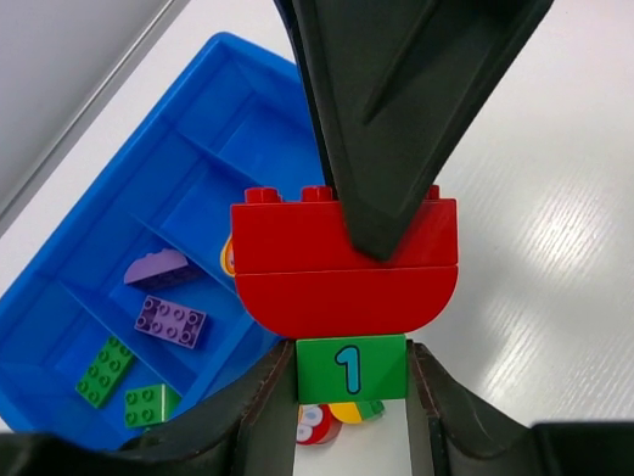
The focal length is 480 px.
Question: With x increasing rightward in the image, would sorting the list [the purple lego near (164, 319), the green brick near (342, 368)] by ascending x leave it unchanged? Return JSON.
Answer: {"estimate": "yes"}

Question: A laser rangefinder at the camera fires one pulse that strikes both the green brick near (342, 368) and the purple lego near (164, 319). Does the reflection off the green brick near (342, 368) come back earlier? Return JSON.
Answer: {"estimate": "yes"}

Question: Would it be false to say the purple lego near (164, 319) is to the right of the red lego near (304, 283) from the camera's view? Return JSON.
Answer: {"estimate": "yes"}

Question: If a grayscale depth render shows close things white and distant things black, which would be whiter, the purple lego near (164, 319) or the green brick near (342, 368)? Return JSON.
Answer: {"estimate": "the green brick"}

